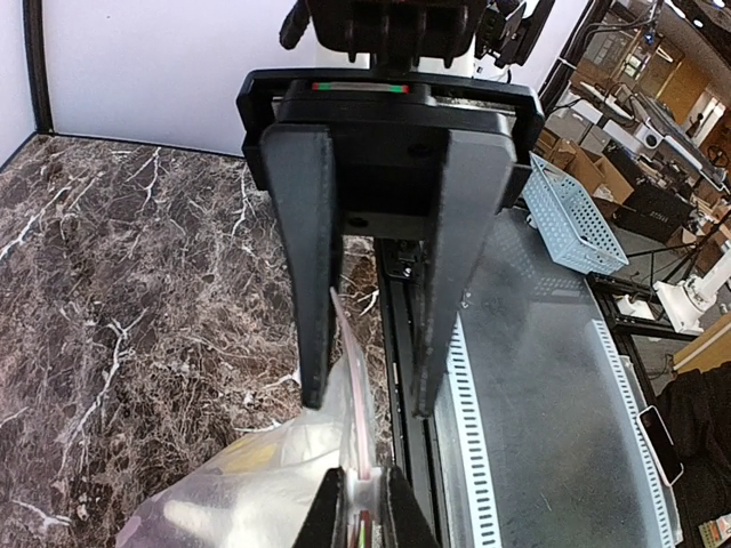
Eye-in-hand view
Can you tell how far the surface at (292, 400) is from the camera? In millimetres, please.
Depth: 427 millimetres.
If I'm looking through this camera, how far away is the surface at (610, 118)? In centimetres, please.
Its depth is about 63.0 centimetres.
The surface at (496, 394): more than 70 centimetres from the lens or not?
no
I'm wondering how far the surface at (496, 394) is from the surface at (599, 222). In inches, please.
23.3 inches
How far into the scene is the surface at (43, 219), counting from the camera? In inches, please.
I'd estimate 18.3 inches.
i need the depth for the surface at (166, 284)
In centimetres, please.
Somewhere near 47.1 centimetres.
